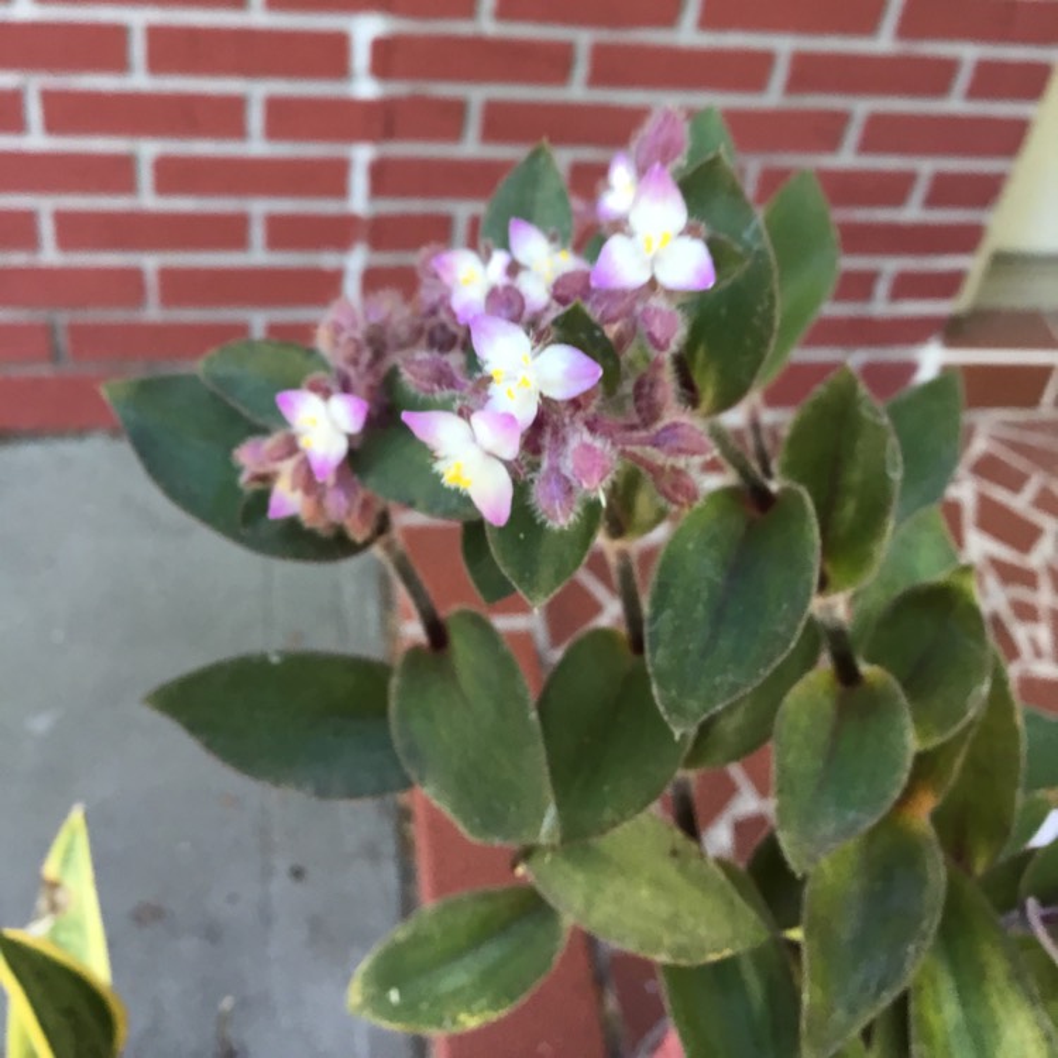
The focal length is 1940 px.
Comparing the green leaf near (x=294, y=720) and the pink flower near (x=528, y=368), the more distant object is the green leaf.
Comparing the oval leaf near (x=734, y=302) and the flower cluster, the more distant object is the oval leaf.
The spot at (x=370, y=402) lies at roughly three hundred thirty-eight millimetres from the camera.
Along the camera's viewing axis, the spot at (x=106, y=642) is five hundred fifty-nine millimetres out.
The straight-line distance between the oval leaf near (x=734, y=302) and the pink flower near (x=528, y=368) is sixty-four millimetres.
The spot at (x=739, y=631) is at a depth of three hundred twenty-one millimetres.
